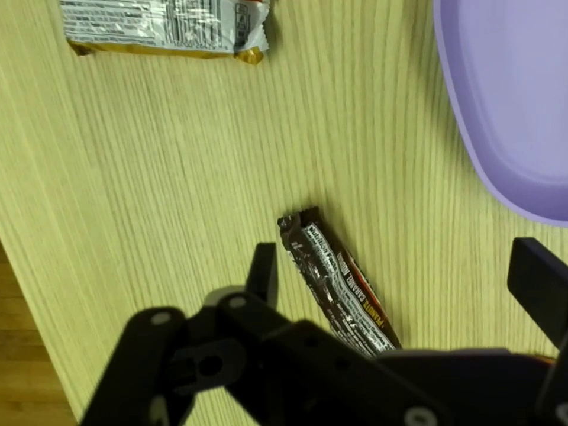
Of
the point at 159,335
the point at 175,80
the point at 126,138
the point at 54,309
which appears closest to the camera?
the point at 159,335

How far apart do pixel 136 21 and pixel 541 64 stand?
0.219m

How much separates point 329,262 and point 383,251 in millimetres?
41

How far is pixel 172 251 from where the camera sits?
0.318 metres

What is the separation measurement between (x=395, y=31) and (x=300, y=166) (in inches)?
3.80

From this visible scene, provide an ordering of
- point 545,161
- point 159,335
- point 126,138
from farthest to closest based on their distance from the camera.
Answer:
point 126,138, point 545,161, point 159,335

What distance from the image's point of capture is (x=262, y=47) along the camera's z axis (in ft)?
0.781

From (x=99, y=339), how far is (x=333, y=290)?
0.685 feet

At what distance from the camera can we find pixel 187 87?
0.271 m

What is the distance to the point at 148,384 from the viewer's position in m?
0.086

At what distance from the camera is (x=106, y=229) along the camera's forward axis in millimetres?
321

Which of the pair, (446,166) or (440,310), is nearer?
(446,166)

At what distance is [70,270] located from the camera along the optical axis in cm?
34.2

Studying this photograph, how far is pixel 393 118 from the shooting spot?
9.97 inches

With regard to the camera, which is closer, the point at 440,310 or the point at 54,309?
the point at 440,310

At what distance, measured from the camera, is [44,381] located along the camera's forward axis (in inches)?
57.58

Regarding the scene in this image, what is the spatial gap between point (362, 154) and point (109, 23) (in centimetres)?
16.0

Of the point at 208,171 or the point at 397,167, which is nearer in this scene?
the point at 397,167

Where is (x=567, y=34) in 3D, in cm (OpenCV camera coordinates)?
(15.0, -9.4, 21.8)

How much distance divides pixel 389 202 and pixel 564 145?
10.5 centimetres

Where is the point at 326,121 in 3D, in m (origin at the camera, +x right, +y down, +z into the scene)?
(0.026, -0.056, 0.262)

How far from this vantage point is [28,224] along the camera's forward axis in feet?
1.093

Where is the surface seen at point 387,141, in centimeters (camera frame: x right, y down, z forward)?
(6.3, -4.4, 25.9)
